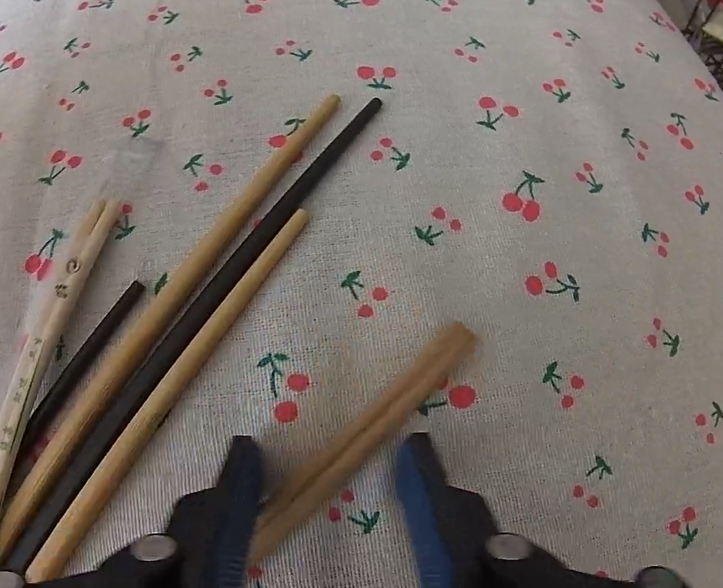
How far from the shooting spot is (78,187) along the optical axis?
15.2cm

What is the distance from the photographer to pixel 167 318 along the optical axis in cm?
13.5

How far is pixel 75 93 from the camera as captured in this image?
166 millimetres

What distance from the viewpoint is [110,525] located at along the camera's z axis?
0.115 m

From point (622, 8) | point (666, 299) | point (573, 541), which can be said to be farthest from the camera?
point (622, 8)

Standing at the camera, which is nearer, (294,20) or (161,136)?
(161,136)

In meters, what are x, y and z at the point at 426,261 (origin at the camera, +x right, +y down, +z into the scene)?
(0.019, -0.009, 0.147)

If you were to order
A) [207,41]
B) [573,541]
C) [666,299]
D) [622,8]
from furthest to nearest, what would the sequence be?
[622,8], [207,41], [666,299], [573,541]

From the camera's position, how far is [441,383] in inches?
5.29

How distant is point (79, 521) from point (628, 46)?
26.8cm

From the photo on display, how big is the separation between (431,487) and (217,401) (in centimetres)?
6.9

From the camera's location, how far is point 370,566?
0.117 m

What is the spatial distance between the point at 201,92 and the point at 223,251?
65 millimetres

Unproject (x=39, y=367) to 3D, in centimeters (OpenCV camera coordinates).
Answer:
(-8.8, 2.0, 12.2)

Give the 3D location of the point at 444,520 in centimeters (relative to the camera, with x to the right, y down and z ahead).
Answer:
(1.3, 3.4, 7.3)

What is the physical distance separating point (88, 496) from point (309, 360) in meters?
0.070

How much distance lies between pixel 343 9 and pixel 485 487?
0.583 ft

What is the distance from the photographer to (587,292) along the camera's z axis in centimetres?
14.6

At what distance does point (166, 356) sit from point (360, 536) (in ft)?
0.227

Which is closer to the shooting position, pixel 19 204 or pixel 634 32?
pixel 19 204

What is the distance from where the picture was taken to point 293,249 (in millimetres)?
146

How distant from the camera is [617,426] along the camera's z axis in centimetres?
13.1
